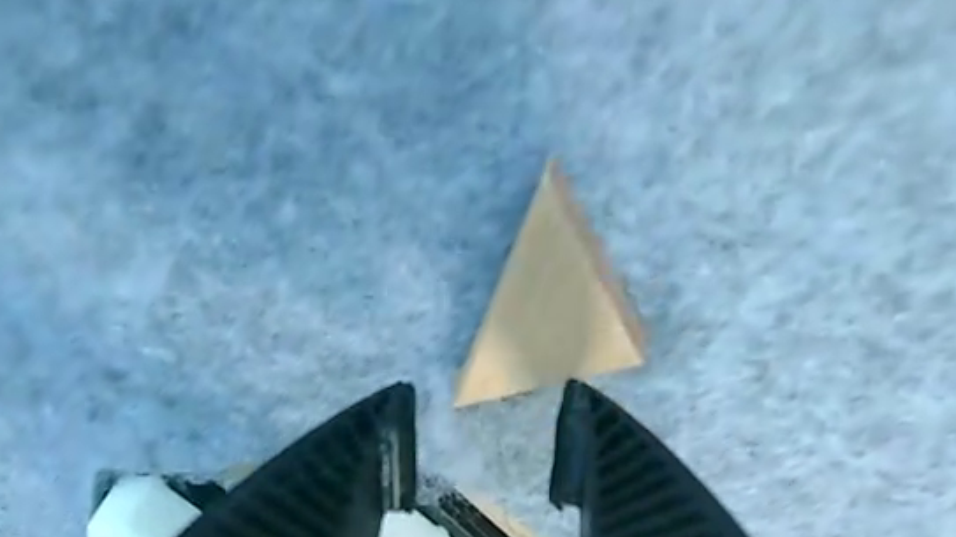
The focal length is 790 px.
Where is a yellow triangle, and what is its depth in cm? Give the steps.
Location: (558, 323)
Edges: (500, 282), (641, 340)
Size in the image = √((641 - 500)² + (340 - 282)²) = 152 px
Physical size ≈ 2.4 cm
Depth = focal length · physical size / size in the image = 790 · 2.4 / 152 = 12.5 cm
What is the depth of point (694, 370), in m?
0.128
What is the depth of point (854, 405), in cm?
12.6
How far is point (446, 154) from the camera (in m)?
0.113
